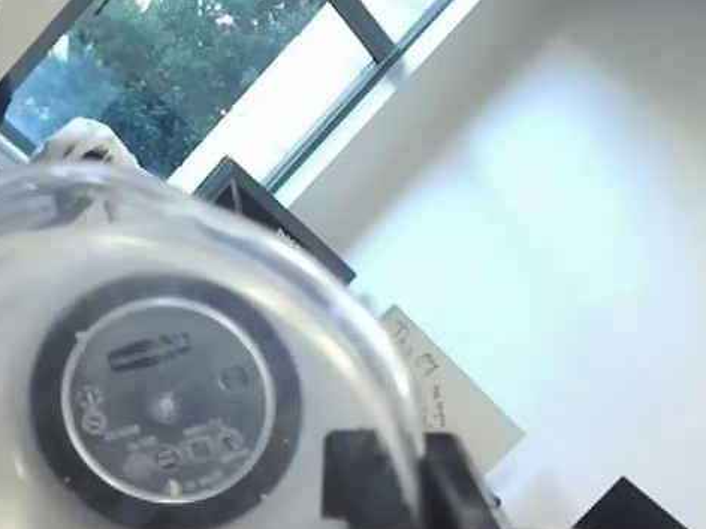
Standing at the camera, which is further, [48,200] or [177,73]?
[177,73]

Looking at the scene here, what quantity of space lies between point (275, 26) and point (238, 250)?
14.668 feet

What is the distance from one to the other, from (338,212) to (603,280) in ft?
4.024

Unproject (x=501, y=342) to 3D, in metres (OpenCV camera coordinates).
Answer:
(0.512, 0.281, 3.949)

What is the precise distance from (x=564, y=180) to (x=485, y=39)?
797mm

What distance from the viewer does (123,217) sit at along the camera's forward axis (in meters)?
0.192

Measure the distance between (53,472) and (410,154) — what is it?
4459 mm

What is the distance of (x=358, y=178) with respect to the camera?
467.2cm

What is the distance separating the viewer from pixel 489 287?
13.430 ft

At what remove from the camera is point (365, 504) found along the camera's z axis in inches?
5.69

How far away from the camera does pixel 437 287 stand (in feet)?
13.842

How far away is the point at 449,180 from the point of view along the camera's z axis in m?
4.431

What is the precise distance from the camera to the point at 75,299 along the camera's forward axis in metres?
0.184

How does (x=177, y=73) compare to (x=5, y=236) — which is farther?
(x=177, y=73)

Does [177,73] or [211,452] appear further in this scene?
[177,73]

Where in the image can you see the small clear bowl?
(109, 444)

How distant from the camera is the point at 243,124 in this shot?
15.299 ft

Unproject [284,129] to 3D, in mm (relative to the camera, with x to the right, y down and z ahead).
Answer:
(-296, -565, 4696)
